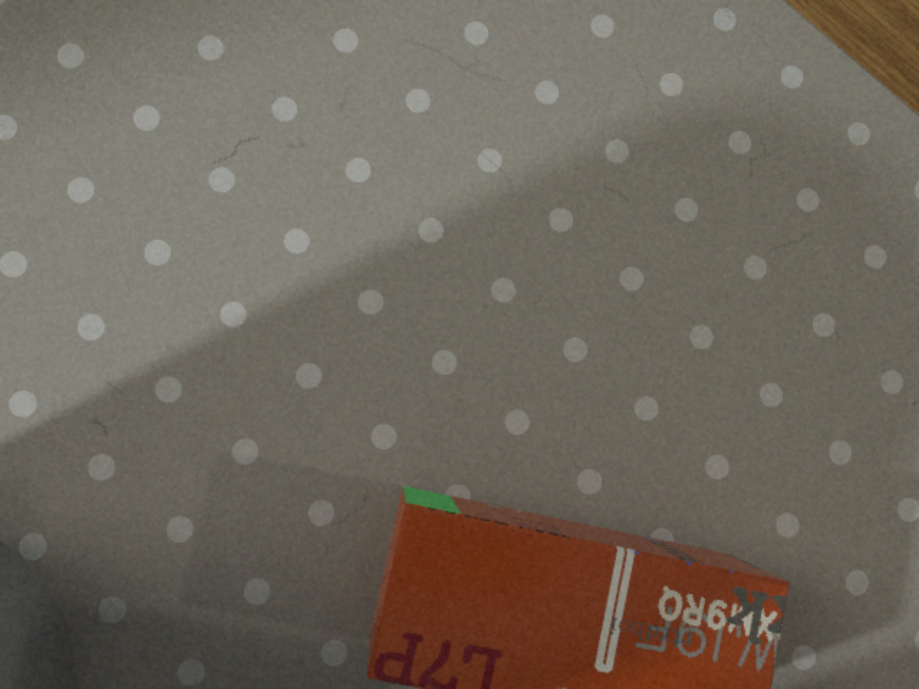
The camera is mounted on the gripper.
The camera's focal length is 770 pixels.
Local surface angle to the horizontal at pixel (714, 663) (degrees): 0 degrees
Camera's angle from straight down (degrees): 7 degrees
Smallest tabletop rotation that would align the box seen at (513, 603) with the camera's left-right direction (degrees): 12 degrees
